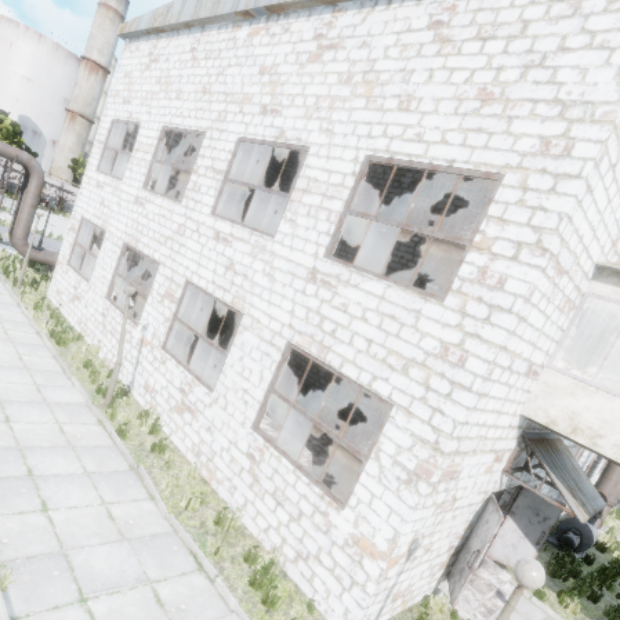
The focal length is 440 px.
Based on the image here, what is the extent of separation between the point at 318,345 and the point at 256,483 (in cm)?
323

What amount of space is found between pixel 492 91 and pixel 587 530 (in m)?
15.0

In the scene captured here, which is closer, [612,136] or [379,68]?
[612,136]

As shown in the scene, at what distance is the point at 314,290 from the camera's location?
9.11 meters

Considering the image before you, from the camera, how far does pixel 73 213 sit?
62.3 feet

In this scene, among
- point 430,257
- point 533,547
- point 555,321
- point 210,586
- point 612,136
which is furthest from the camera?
point 430,257

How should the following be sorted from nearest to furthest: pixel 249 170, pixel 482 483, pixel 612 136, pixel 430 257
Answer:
pixel 612 136, pixel 482 483, pixel 430 257, pixel 249 170

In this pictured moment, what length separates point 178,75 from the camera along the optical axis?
15.0 m

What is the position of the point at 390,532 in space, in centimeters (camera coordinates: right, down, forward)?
(130, 363, 687)

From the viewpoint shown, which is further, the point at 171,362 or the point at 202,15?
the point at 202,15

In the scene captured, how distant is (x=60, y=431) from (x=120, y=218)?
8.70 meters

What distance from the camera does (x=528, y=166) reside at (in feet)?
22.6

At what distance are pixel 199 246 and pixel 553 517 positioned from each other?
460 inches

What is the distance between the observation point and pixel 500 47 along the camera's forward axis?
7.66 meters

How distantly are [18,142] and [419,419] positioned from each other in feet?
213

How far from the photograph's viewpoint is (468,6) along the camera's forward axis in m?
8.24

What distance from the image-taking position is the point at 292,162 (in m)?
24.9

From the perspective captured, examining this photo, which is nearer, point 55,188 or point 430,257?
point 430,257

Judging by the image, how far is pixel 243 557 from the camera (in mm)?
7766

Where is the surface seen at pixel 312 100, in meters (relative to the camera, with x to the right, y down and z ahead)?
(0.04, -4.61, 10.40)

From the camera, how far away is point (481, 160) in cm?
740

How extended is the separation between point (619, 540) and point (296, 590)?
18267 millimetres

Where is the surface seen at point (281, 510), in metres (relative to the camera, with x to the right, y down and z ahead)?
(-0.58, 4.00, 8.39)
